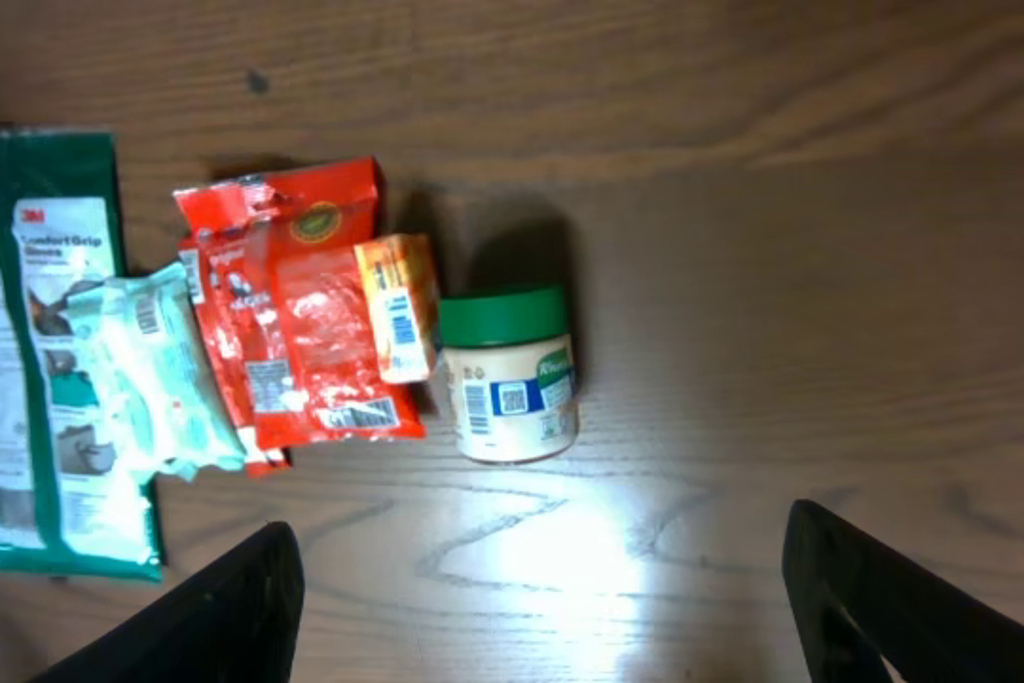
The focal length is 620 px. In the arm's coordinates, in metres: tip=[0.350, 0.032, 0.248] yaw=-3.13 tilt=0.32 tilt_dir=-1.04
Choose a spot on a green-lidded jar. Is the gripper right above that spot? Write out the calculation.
Green-lidded jar: at (505, 332)
Where the gripper would land: (602, 331)
Gap right in the picture: about -0.043 m
Gap up in the picture: about 0.006 m
Picture right, in the arm's axes = (cos(yaw), sin(yaw)) = (cos(-3.13), sin(-3.13)) = (-1.000, -0.012)
Picture up, in the arm's axes = (-sin(yaw), cos(yaw)) = (0.012, -1.000)
Move = gap right * picture right + gap up * picture up = -0.043 * (-1.000, -0.012) + 0.006 * (0.012, -1.000) = (0.043, -0.005) m
Goal = tip + move = (0.350, 0.032) + (0.043, -0.005) = (0.393, 0.027) m
Distance to move = sqrt(0.043^2 + (-0.005)^2) = 0.043 m
Lined up (within 0.02 m)? 0.043 >= 0.02, so no
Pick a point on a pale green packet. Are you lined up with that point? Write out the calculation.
Pale green packet: at (129, 315)
Where the gripper would land: (602, 331)
Gap right in the picture: about -0.280 m
Gap up in the picture: about 0.004 m
Picture right, in the arm's axes = (cos(yaw), sin(yaw)) = (cos(-3.13), sin(-3.13)) = (-1.000, -0.012)
Picture up, in the arm's axes = (-sin(yaw), cos(yaw)) = (0.012, -1.000)
Move = gap right * picture right + gap up * picture up = -0.280 * (-1.000, -0.012) + 0.004 * (0.012, -1.000) = (0.280, -0.001) m
Goal = tip + move = (0.350, 0.032) + (0.280, -0.001) = (0.630, 0.031) m
Distance to move = sqrt(0.280^2 + (-0.001)^2) = 0.280 m
Lined up (within 0.02 m)? 0.280 >= 0.02, so no
